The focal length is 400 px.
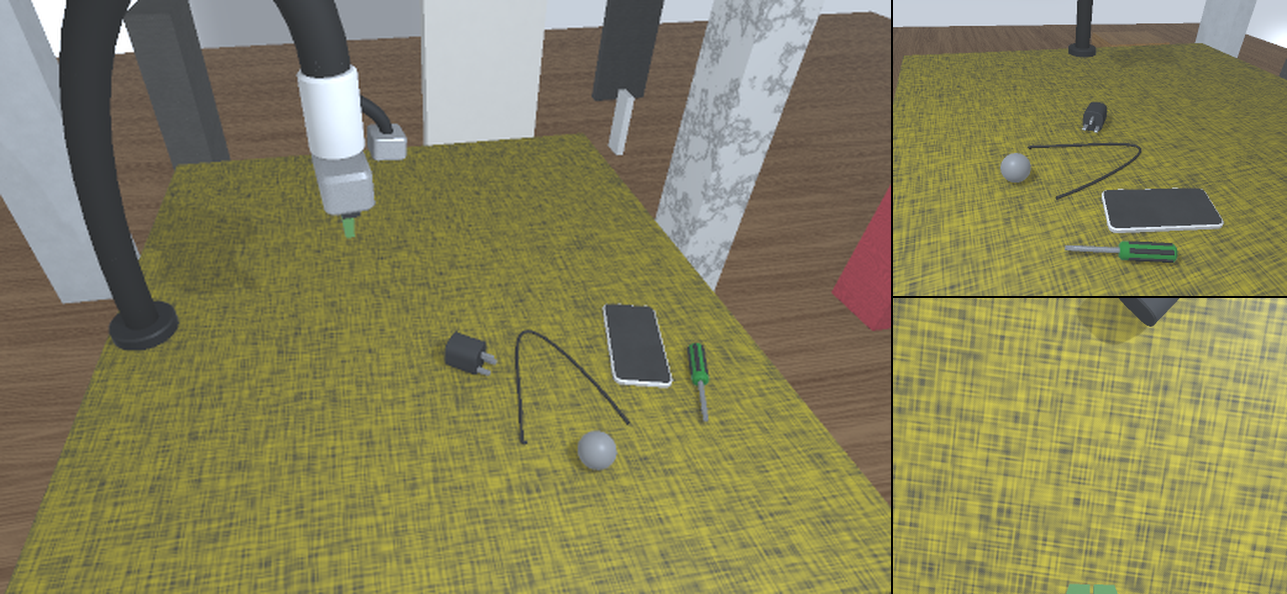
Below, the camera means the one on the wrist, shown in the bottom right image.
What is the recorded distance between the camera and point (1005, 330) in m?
0.294

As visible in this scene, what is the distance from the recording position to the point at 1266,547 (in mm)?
311

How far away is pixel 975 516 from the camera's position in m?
0.311

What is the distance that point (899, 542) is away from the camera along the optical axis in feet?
1.033

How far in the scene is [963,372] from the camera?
0.979ft

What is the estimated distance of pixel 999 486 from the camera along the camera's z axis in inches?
12.14

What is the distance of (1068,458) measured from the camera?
0.305 meters

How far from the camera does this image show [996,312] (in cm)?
29.3

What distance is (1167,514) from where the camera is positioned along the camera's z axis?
309 millimetres
